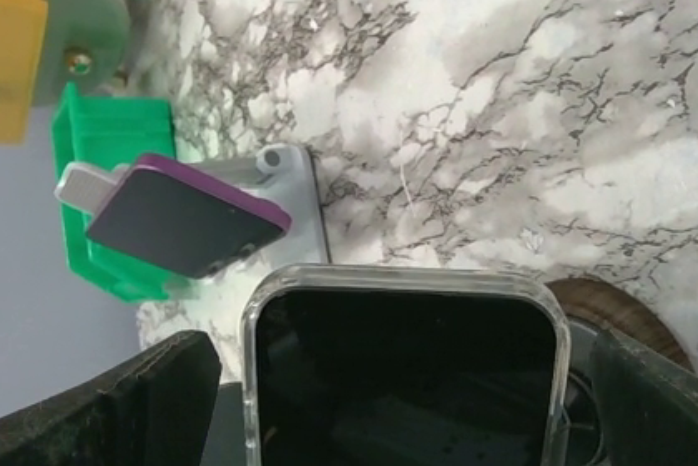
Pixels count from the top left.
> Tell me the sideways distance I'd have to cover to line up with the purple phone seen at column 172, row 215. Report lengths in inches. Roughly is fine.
Best guess: 4 in to the left.
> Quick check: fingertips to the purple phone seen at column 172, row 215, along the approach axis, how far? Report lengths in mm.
Approx. 132 mm.
